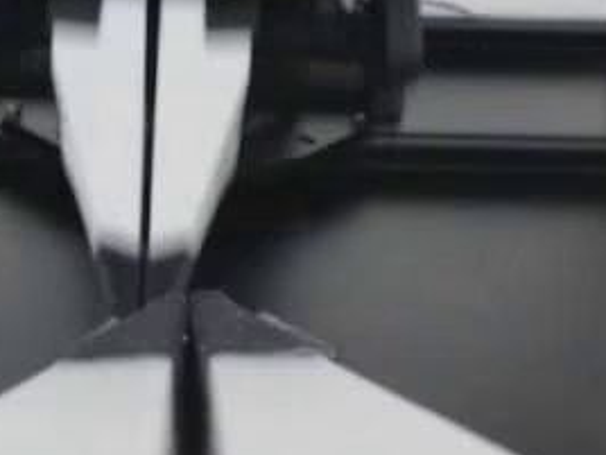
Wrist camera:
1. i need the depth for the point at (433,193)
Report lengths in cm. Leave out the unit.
75.7
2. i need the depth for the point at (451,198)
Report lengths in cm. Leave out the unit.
75.5
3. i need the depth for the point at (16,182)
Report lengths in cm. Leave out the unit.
74.9
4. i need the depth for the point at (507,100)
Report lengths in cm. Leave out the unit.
85.8
